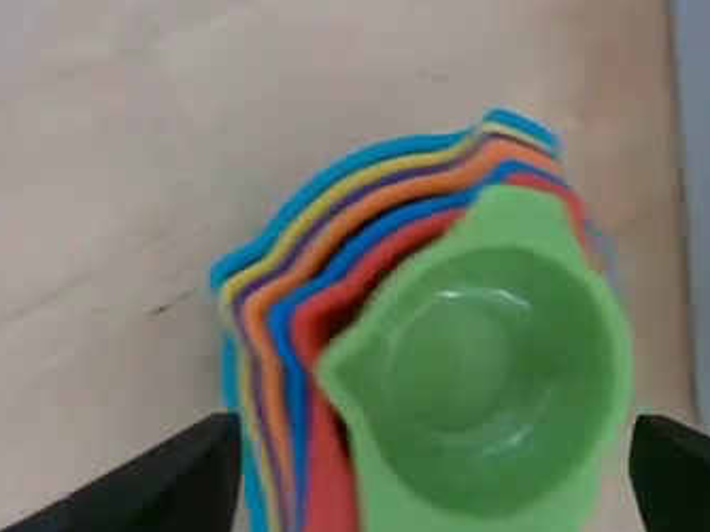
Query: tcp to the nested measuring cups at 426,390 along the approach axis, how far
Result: 17 mm
